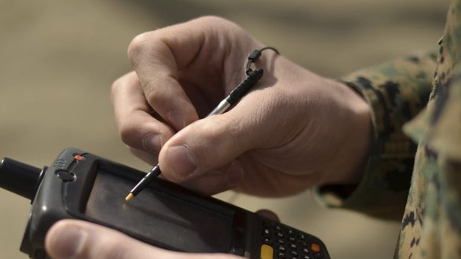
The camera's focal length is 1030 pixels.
sensor-to-device touchscreen distance (inches):
19.7
lens-to-stylus at column 214, row 111 distance (inches):
21.6
the device touchscreen at column 160, row 216–the stylus at column 214, row 111 distance (inches):
3.1
pixel column 192, row 161 camera distance (inches):
20.4
measured depth of pixel column 269, row 68 (inches):
22.5
pixel column 192, row 163 camera range (inches):
20.4
camera-to-pixel column 196, row 62 distance (inches):
23.1
